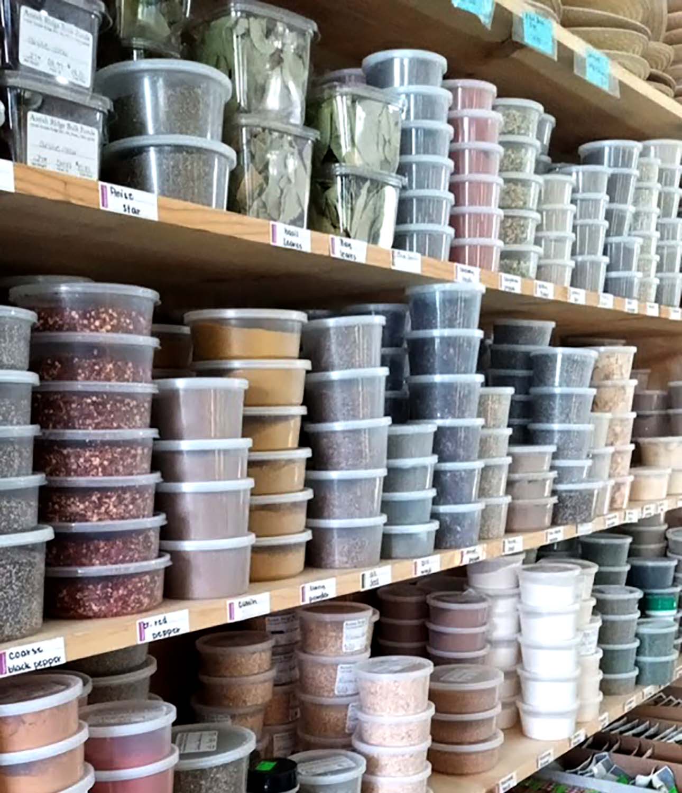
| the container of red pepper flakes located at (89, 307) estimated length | 16 cm |
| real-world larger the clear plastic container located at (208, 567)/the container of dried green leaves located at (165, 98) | the container of dried green leaves |
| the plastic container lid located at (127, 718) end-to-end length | 11 cm |
